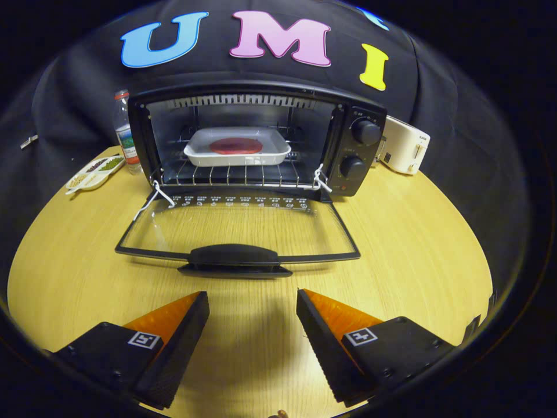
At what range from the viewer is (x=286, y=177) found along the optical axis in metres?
0.272

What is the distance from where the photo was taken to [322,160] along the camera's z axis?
0.258 metres

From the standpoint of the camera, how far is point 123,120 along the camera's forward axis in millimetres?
222

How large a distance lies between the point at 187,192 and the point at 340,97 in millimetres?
257

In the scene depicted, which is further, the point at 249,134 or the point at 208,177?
the point at 249,134

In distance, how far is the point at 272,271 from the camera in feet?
0.589

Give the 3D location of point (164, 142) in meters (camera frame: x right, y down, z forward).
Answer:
(-0.163, -0.116, 0.227)

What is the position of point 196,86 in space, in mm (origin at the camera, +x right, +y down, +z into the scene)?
(-81, -152, 148)

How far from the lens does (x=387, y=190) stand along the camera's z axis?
0.390 m

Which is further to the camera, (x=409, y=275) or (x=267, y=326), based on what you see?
(x=409, y=275)

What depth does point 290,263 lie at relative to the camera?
17.9 cm

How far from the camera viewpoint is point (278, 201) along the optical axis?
0.294m

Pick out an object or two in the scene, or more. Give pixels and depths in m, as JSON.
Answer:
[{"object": "pale wooden table", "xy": [400, 244], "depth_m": 0.264}, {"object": "door handle", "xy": [234, 255], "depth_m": 0.168}, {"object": "toaster oven", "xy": [254, 139], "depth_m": 0.299}]

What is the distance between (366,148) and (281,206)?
0.538 feet

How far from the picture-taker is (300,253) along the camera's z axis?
0.231 meters

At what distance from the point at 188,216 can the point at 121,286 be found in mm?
149

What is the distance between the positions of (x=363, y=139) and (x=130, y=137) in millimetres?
380
